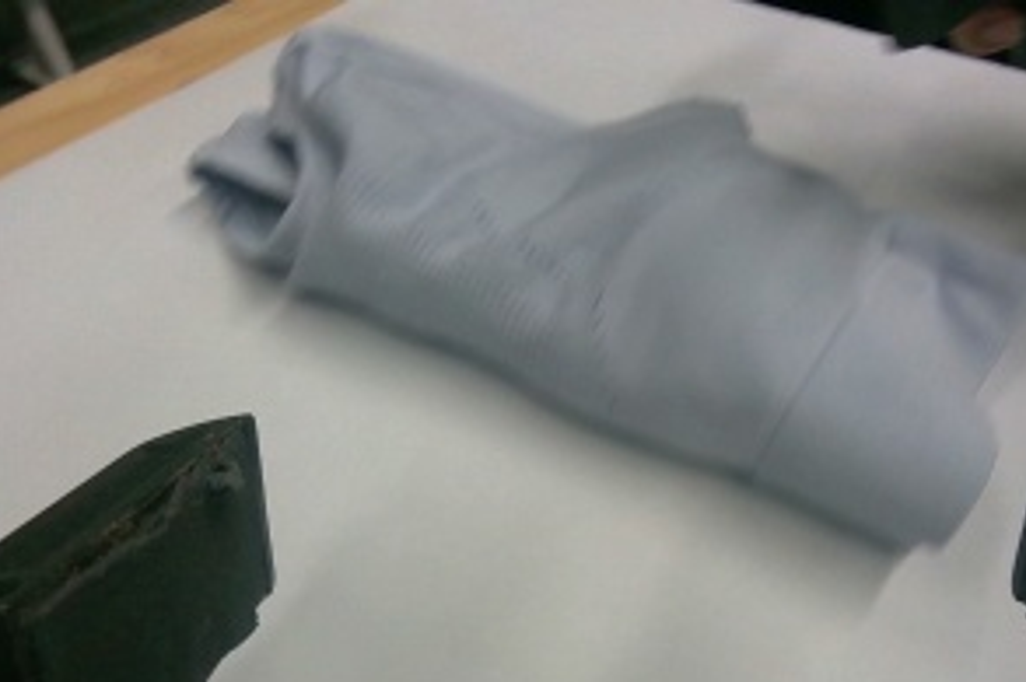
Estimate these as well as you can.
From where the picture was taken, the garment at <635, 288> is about 24 centimeters away.
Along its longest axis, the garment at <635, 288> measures 30 centimeters.
